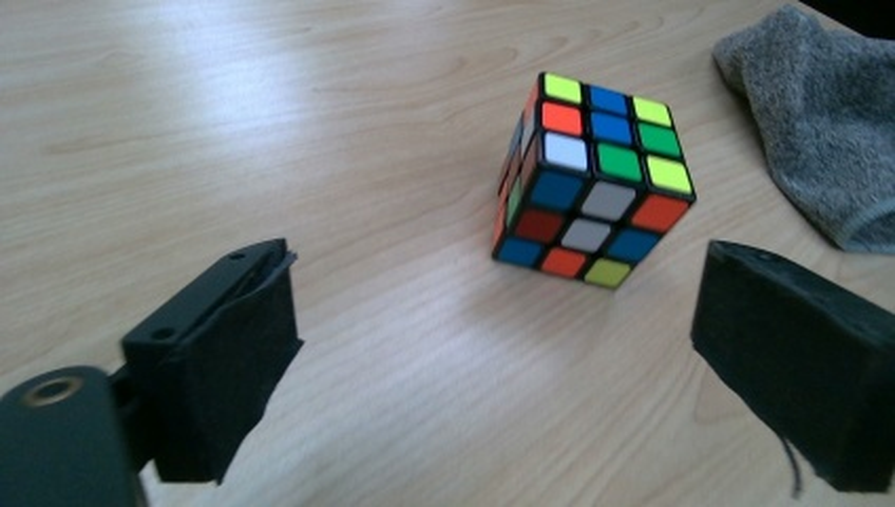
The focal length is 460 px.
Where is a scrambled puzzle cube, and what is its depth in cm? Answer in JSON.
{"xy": [598, 193], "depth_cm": 15.3}
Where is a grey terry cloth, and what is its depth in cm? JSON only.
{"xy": [811, 74], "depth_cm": 26.8}
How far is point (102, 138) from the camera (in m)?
0.194
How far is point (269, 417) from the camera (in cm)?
14.0
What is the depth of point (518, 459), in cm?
14.5
